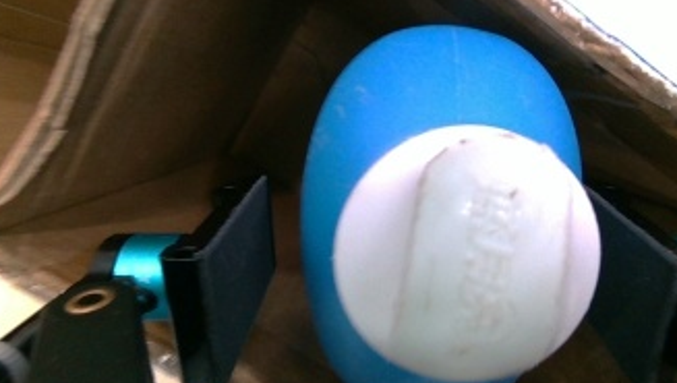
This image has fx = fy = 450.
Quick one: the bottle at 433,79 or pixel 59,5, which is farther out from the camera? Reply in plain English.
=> Of pixel 59,5 and the bottle at 433,79, the more distant from the viewpoint is pixel 59,5.
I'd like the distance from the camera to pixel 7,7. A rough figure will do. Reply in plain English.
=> Relative to the camera, pixel 7,7 sits at a depth of 19 centimeters.
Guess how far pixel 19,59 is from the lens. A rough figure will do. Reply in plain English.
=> The distance between the lens and pixel 19,59 is 19 centimeters.
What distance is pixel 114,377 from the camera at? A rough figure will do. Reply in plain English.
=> From the look of it, pixel 114,377 is 5 centimeters from the camera.
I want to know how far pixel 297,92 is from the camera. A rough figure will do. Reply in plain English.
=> Pixel 297,92 lies at roughly 24 centimeters from the camera.
